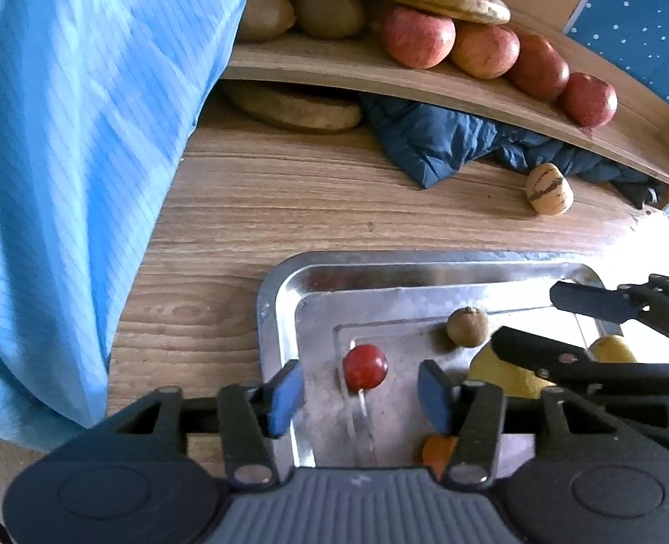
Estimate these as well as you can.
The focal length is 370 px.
What is the distance between the camera and the curved wooden shelf at (456, 89), in cm? Don't use digits.
Twenty-seven centimetres.
So how far away from us is the metal tray at (278, 311) in this picture, in cm? Don't use digits.
Twenty centimetres.
The spot at (419, 435) is how far from the camera, in cm? Don't use digits.
Nineteen centimetres.
